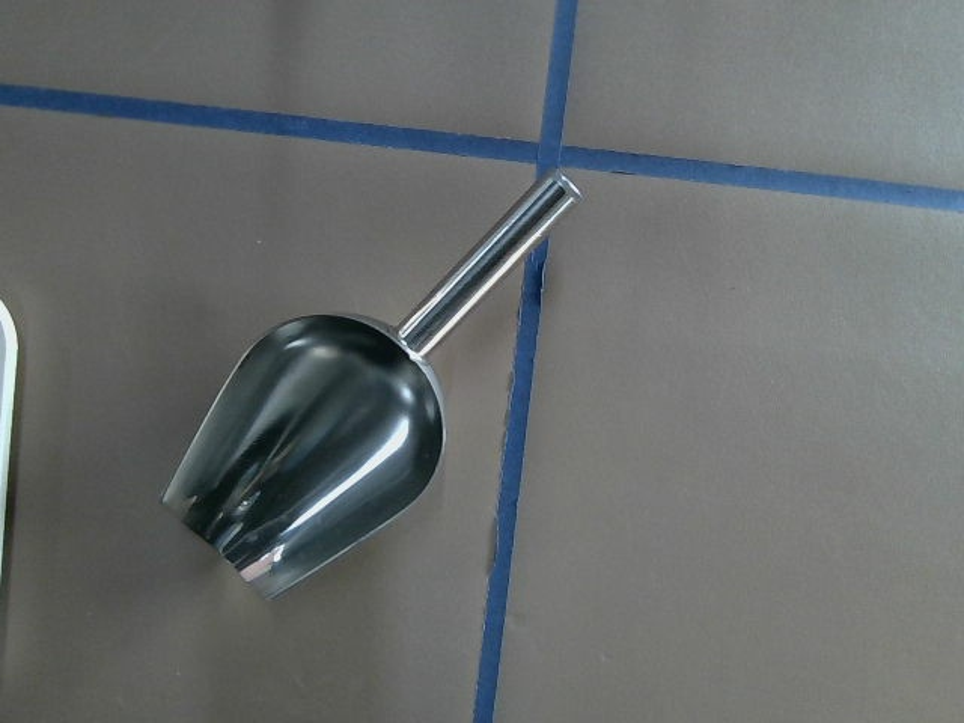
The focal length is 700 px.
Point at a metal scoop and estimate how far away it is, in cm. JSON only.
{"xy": [320, 440], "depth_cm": 31.0}
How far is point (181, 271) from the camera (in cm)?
33.6
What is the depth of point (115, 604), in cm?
34.7
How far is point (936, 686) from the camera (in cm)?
35.4
